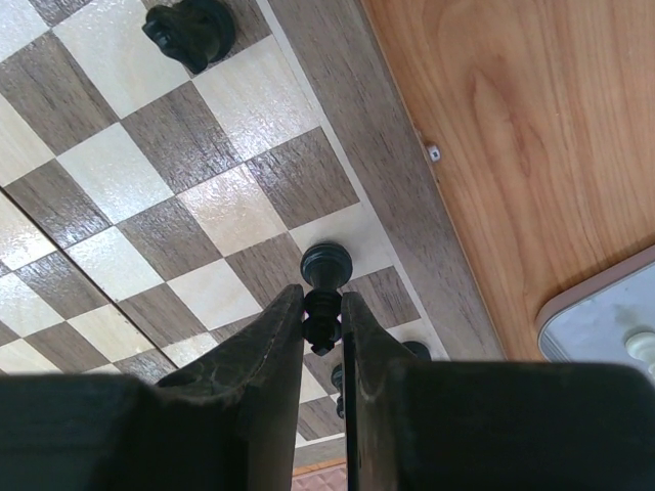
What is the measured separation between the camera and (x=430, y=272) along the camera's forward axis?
171 millimetres

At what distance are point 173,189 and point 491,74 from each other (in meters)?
0.120

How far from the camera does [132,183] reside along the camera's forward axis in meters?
0.159

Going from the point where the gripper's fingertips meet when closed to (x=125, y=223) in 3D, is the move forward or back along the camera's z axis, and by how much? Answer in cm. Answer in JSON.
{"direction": "forward", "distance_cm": 1.9}

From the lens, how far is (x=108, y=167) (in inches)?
6.13

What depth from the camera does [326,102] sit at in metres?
0.138

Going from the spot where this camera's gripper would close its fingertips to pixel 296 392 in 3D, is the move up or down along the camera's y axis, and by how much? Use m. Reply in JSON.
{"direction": "down", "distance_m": 0.022}

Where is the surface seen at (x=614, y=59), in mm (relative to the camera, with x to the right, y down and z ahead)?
(98, -64, 146)

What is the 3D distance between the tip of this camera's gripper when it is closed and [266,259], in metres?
0.035

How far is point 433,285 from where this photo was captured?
0.575 ft

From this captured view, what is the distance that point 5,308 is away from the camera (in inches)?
7.87

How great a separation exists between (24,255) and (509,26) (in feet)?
0.667

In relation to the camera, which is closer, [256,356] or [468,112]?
[256,356]

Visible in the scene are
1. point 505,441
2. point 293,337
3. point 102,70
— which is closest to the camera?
point 505,441

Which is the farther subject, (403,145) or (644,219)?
(644,219)

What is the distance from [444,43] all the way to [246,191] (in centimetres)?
8.5

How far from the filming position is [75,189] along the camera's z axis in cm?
16.2

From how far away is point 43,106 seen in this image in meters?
0.145

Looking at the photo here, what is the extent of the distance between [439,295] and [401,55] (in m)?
0.092

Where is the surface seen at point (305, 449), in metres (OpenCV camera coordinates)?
(-0.012, 0.114, 0.246)

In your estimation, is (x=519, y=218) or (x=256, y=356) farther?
(x=519, y=218)

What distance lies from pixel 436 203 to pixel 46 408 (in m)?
0.138

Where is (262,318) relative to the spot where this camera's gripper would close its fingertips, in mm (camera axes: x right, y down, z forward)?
(-15, 2, -34)

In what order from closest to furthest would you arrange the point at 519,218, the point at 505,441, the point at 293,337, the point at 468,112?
the point at 505,441
the point at 293,337
the point at 468,112
the point at 519,218

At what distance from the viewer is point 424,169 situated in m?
0.148

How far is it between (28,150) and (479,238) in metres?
0.177

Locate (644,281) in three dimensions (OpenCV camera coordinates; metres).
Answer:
(0.143, 0.016, 0.192)
